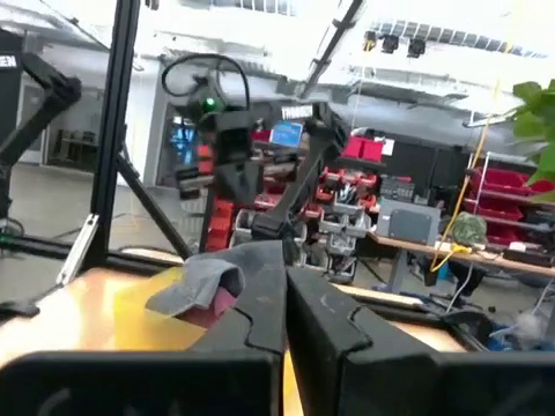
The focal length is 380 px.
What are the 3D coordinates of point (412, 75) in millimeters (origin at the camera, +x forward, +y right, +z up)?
(4655, 1611, 1599)

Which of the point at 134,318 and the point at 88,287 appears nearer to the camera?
the point at 134,318

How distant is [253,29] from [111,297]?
3992 millimetres

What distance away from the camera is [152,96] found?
472.6 centimetres

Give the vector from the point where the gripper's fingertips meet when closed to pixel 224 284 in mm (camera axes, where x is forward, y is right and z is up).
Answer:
(354, -68, -77)

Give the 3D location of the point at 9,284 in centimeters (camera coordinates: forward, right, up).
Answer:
(230.5, -176.3, -50.7)

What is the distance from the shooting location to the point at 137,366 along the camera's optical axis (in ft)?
0.11

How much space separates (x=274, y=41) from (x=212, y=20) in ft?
2.54

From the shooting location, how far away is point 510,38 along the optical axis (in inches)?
151.70

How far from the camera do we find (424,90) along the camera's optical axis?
4772mm

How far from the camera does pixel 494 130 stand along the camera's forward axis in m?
4.51

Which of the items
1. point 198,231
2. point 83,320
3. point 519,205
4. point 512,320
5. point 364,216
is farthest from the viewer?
point 519,205

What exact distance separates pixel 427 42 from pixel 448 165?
1.48 meters

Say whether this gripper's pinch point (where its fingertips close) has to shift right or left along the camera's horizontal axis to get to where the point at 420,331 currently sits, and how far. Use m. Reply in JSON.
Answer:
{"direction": "right", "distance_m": 0.275}

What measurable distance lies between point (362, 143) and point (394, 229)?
56.9 centimetres

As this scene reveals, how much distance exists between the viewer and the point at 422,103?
4.79 meters

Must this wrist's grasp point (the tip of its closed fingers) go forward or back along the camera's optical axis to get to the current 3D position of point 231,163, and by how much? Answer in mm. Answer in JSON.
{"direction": "forward", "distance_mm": 411}

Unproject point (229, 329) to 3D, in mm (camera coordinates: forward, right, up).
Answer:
(63, -8, -21)

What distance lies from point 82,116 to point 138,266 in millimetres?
4306

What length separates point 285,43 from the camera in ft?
13.35

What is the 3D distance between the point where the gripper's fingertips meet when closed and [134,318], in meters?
0.41

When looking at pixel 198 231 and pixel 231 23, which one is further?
pixel 231 23

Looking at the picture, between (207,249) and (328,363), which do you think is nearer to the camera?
(328,363)

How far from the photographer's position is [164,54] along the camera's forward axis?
4528 mm

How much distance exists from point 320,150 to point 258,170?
29.9 centimetres

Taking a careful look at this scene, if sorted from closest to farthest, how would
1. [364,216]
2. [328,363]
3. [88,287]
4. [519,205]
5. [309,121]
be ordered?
[328,363] < [88,287] < [309,121] < [364,216] < [519,205]

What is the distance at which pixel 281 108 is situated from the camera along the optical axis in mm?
665
